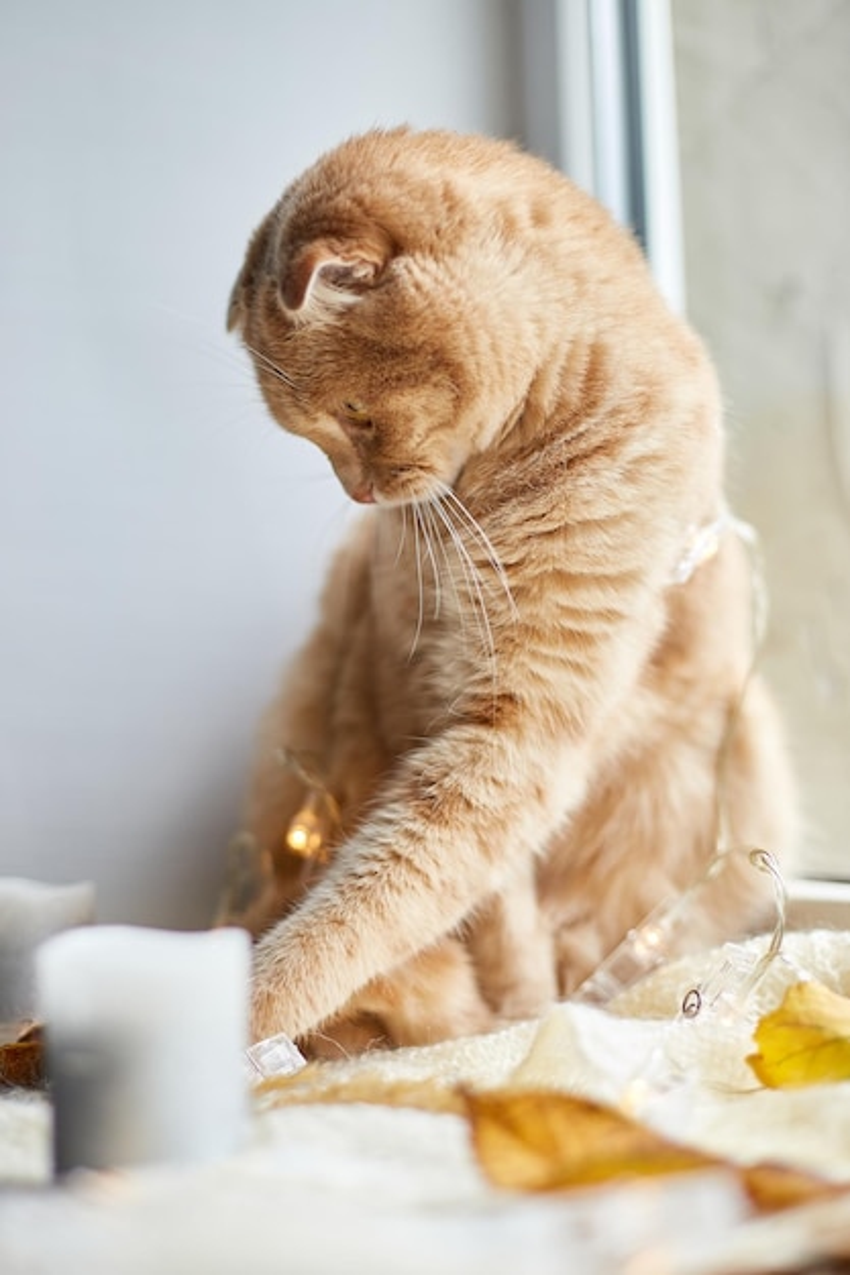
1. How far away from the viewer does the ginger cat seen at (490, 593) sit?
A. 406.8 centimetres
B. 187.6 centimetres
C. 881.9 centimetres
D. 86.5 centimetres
D. 86.5 centimetres
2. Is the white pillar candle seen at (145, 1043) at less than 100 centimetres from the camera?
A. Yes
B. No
A. Yes
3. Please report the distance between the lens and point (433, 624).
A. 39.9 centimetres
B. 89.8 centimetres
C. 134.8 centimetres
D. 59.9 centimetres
B. 89.8 centimetres
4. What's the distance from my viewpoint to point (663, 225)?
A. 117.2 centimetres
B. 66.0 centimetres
A. 117.2 centimetres
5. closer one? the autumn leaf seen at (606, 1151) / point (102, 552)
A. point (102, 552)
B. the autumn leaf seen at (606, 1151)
B. the autumn leaf seen at (606, 1151)
